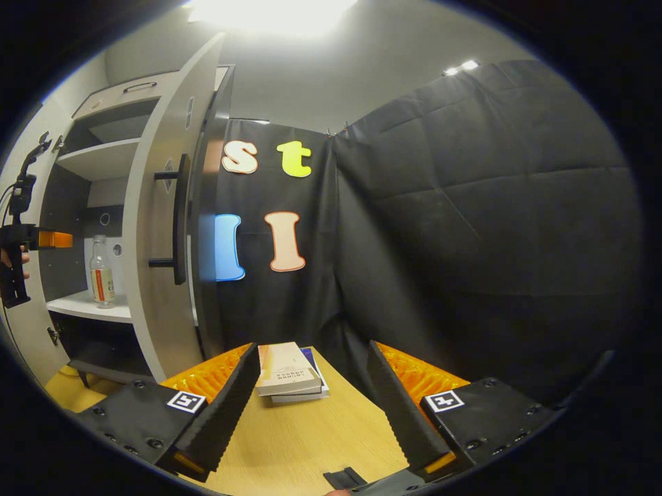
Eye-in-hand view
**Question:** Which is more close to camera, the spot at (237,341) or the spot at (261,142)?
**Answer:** spot at (237,341)

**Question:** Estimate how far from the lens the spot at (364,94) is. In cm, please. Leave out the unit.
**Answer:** 121.6

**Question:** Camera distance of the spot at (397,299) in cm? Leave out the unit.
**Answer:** 83.4

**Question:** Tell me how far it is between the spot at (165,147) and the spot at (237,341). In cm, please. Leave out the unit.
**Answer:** 88.8

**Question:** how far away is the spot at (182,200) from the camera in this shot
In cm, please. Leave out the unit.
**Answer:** 17.7

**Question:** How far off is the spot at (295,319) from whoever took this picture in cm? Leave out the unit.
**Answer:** 97.2

